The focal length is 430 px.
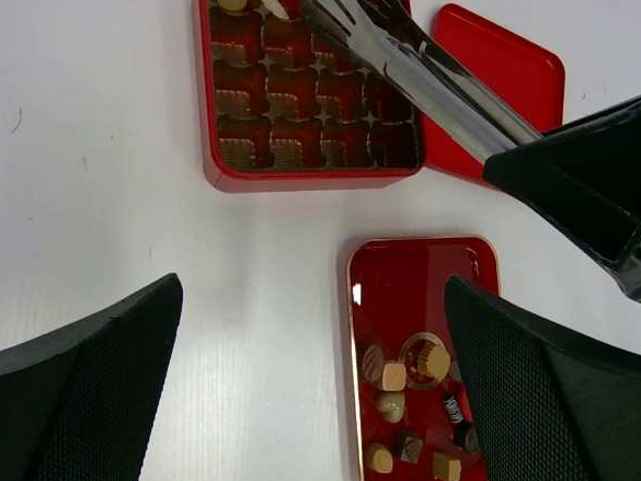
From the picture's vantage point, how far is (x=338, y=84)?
0.377 meters

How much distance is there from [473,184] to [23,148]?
1.335ft

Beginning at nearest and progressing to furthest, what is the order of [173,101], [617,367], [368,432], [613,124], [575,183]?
[617,367] → [613,124] → [575,183] → [173,101] → [368,432]

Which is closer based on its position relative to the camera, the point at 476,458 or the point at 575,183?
the point at 575,183

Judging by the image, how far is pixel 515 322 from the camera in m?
0.100

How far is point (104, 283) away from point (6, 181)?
9.9cm

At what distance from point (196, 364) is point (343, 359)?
0.415 ft

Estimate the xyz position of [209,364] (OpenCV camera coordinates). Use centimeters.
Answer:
(-8.8, 9.9, 34.4)

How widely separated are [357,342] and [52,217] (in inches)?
10.43

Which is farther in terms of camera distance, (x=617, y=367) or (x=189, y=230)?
(x=189, y=230)

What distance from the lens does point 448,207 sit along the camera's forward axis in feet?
1.446

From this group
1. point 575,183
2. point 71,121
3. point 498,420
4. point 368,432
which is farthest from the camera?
point 368,432

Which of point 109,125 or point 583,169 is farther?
point 109,125

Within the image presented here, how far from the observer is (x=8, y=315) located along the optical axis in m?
0.299

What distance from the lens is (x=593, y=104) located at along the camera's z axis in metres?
0.535

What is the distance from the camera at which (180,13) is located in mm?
361

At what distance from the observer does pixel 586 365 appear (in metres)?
0.073

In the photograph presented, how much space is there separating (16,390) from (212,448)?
1.004 ft

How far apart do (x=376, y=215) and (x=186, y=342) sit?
203 mm

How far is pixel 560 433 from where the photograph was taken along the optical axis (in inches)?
3.16

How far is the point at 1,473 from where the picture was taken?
6.8 cm

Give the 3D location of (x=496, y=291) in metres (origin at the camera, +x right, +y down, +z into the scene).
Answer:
(0.178, 0.052, 0.432)

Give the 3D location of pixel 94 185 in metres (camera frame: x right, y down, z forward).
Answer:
(-0.172, -0.042, 0.326)
